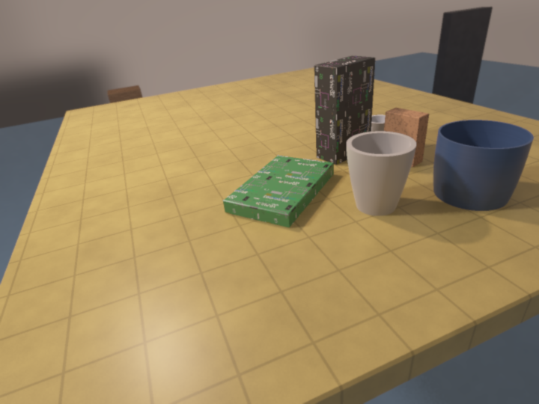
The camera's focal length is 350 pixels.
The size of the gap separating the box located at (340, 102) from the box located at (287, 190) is 2.6 centimetres.
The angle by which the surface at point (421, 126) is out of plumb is 1 degree.
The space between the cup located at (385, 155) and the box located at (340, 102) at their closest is 7.6 centimetres.
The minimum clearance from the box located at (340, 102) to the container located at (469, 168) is 11.2 centimetres.
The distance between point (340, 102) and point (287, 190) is 13.3 centimetres.
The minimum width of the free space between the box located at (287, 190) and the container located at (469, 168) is 11.1 centimetres.
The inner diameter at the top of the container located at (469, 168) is 7.6 centimetres.
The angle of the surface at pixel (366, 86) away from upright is 0 degrees.
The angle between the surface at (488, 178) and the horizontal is 87 degrees.
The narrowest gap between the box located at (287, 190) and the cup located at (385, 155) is 4.1 centimetres.
